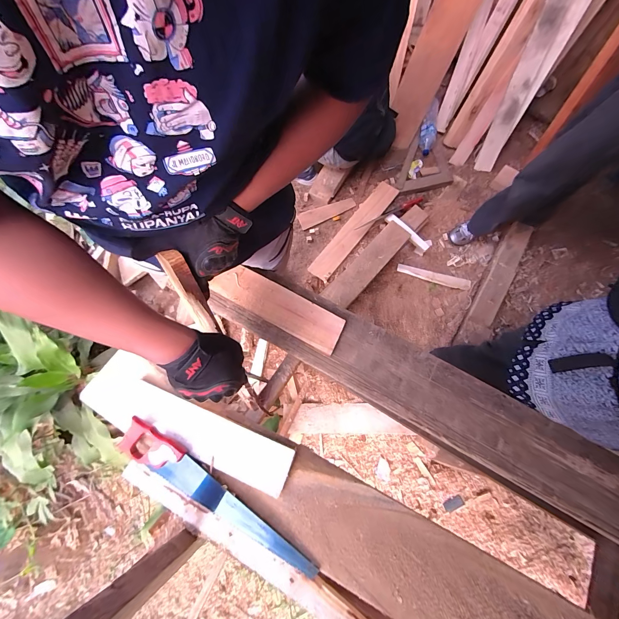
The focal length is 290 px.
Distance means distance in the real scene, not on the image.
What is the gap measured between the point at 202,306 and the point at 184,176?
8.58 inches

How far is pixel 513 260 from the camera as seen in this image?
1.319 meters

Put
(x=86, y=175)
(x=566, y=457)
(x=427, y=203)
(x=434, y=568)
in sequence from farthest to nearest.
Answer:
1. (x=427, y=203)
2. (x=566, y=457)
3. (x=434, y=568)
4. (x=86, y=175)

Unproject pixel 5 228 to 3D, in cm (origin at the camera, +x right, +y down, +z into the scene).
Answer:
(-28.2, -7.5, 27.0)

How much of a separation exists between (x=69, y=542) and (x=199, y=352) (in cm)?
219.0

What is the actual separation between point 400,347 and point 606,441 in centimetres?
41.0

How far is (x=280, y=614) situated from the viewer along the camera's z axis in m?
1.523

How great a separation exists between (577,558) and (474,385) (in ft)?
3.349

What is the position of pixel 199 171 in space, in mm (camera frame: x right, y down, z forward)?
(-104, -129, 274)

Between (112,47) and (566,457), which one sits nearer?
(112,47)

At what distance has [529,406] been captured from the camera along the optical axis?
2.014 feet

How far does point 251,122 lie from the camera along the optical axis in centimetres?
26.3

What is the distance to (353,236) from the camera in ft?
4.810

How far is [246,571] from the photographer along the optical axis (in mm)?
1575

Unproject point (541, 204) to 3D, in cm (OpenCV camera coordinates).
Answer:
(113.5, -51.3, 142.1)

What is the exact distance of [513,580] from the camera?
20.83 inches

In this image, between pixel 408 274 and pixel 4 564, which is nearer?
pixel 408 274

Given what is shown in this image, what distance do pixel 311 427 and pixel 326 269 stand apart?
2.374 feet

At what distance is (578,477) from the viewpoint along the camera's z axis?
0.586 m

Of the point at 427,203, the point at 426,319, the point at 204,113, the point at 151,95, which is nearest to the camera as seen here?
the point at 151,95

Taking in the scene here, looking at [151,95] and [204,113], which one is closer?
[151,95]

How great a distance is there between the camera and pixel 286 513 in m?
0.571
